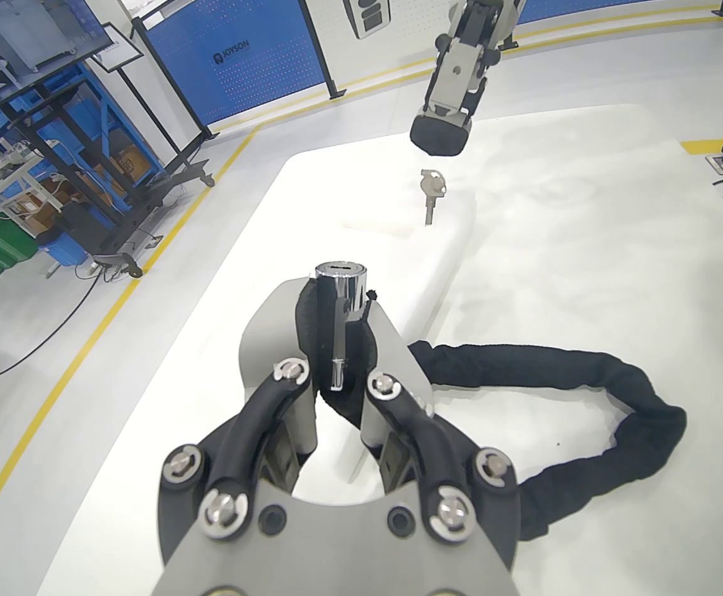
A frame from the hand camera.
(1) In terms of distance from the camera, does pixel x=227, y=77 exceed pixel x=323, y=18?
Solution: Yes.
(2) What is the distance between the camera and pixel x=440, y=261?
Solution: Approximately 0.31 m.
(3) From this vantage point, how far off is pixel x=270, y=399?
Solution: Approximately 0.08 m.
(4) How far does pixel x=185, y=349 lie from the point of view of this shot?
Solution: Approximately 0.35 m.
